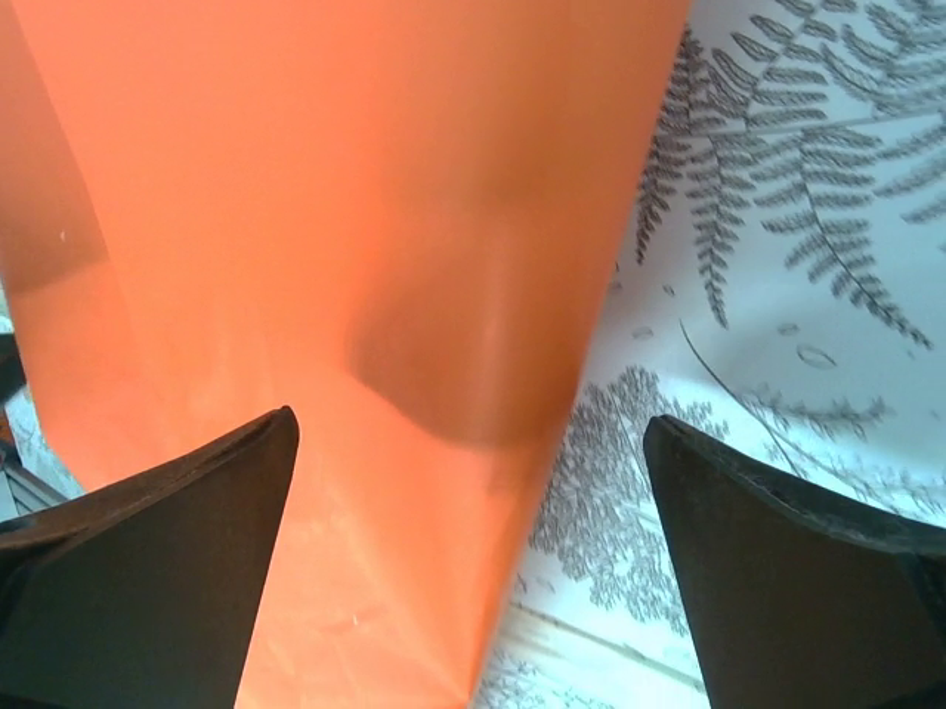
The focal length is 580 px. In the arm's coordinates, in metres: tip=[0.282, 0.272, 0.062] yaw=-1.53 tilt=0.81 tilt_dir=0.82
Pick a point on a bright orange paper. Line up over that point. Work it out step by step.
Bright orange paper: at (346, 213)
Spot straight below the gripper: (541, 385)
Offset right in the image ≈ -0.060 m
Offset up in the image ≈ 0.048 m
Image right, in the arm's axes = (cos(yaw), sin(yaw)) = (cos(-1.53), sin(-1.53)) = (0.041, -0.999)
Image up, in the arm's axes = (-sin(yaw), cos(yaw)) = (0.999, 0.041)
Move = offset right × image right + offset up × image up = -0.060 × (0.041, -0.999) + 0.048 × (0.999, 0.041) = (0.045, 0.062) m
Target = tip + move = (0.282, 0.272) + (0.045, 0.062) = (0.327, 0.334) m
Distance to move = √(0.045² + 0.062²) = 0.077 m
Lined up before the move (within 0.02 m)? 0.077 ≥ 0.02, so no
